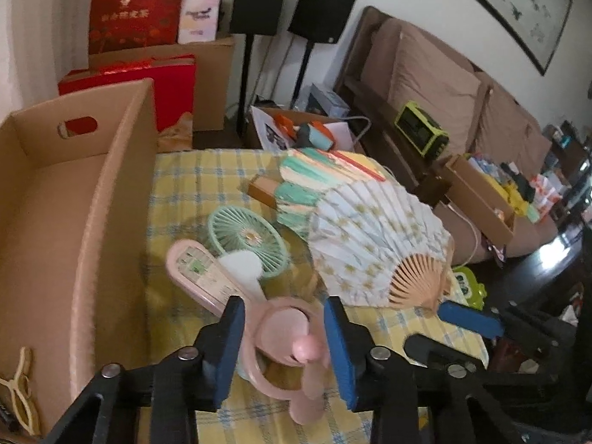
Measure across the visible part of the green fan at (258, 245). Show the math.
True size ≈ 8.5 cm
Endpoints: (208, 219), (288, 260)
Size in the image = √((288 − 208)² + (260 − 219)²) = 90 px
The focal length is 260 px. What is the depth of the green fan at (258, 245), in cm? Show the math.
Distance = focal length × true size / size in the image = 260 × 8.5 / 90 = 24.6 cm
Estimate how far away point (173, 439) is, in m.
0.043
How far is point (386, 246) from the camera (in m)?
0.294
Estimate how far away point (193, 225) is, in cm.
27.5
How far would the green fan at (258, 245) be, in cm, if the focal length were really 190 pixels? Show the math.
Distance = focal length × true size / size in the image = 190 × 8.5 / 90 = 17.9 cm
